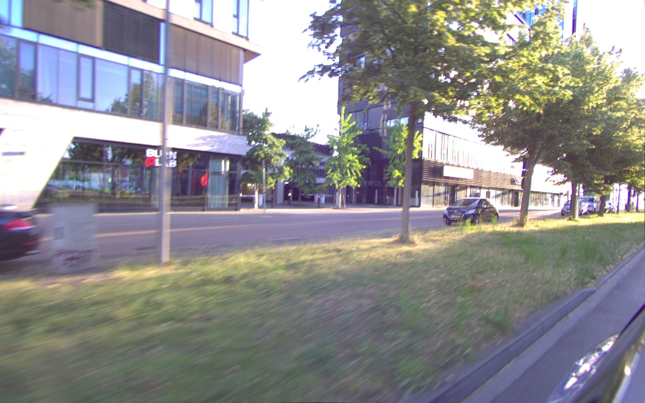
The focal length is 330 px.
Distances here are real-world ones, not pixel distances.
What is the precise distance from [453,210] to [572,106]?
652cm

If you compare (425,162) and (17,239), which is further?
(425,162)

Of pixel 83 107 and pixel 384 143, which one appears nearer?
pixel 83 107

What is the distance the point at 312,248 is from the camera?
7.94 m

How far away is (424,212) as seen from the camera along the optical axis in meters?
26.9

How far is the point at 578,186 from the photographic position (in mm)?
22387

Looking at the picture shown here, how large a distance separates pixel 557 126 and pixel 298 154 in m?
20.8

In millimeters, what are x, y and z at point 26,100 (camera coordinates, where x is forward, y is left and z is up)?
(14040, 12268, 3915)

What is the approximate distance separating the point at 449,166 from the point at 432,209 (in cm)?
752

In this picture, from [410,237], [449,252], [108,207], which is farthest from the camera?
[108,207]

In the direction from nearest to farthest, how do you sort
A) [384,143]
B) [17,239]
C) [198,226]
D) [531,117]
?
[17,239] < [198,226] < [531,117] < [384,143]

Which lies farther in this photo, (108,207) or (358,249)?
(108,207)

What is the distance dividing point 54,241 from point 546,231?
623 inches

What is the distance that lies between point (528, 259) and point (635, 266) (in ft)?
9.51

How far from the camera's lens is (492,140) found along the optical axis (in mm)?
16619

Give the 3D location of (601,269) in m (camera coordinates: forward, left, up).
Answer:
(6.81, -5.79, -1.41)

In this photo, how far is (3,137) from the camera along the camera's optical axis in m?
13.5

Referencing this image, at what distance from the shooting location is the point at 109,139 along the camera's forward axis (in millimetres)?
16003

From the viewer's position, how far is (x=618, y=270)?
23.5ft

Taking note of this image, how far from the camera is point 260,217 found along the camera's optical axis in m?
16.9

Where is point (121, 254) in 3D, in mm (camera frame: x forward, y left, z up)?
(7545, 4456, -1243)

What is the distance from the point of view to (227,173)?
20.7 metres

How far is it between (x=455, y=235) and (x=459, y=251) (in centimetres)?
331
